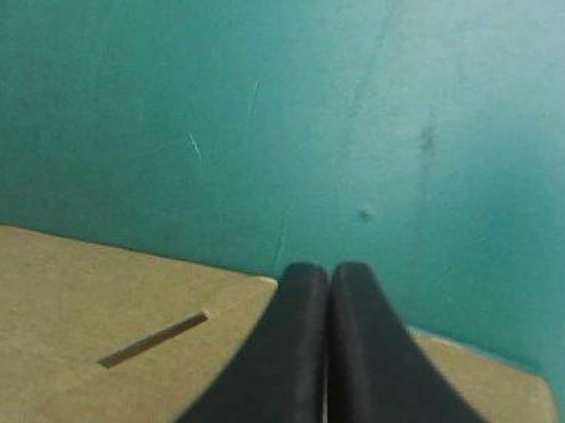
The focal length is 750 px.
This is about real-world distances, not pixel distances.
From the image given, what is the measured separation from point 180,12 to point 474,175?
13.6 centimetres

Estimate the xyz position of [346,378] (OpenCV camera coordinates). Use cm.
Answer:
(0.7, 1.9, 9.0)

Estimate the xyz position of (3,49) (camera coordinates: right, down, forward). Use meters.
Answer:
(-0.123, -0.072, 0.333)

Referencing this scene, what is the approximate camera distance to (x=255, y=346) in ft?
0.308

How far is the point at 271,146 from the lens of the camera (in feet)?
0.979

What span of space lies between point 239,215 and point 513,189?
0.351 feet

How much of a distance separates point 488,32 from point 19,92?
0.662 feet

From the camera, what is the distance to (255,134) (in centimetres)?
30.0

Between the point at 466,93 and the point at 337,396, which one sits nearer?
the point at 337,396

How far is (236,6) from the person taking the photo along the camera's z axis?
0.298 m

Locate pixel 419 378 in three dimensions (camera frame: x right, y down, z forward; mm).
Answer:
(15, 19, 87)

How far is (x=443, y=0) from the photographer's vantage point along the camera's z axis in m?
0.272

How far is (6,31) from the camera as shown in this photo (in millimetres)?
332

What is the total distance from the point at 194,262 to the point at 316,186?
60 mm

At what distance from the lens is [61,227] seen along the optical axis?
13.00 inches

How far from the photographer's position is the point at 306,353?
0.303 ft

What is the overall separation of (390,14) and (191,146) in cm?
9.7

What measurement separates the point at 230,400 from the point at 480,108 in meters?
0.213

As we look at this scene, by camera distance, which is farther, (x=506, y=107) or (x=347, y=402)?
(x=506, y=107)

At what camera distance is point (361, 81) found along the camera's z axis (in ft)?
0.934

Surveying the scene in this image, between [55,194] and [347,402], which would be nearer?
[347,402]
